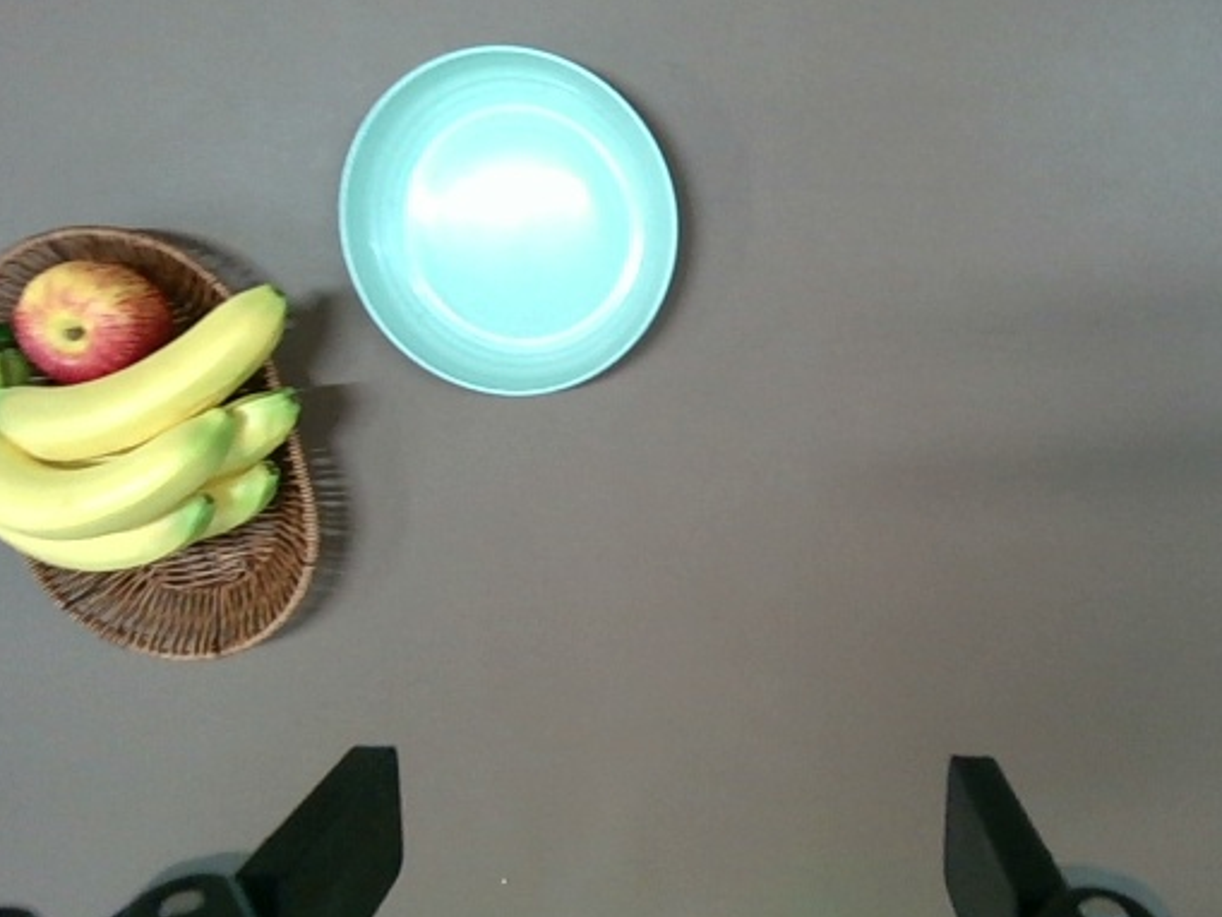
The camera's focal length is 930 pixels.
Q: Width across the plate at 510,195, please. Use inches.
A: Around 7.7 in, I'd say.
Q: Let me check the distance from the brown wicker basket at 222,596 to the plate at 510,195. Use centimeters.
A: Best guess: 33.3 cm.
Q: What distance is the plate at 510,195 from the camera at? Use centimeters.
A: Roughly 55.2 cm.
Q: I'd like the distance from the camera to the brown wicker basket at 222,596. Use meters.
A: 0.621 m.
